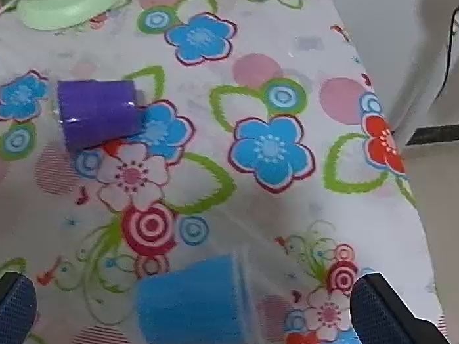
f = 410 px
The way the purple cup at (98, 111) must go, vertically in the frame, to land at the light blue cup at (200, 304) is down.
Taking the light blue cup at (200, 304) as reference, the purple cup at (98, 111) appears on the left side in the photo.
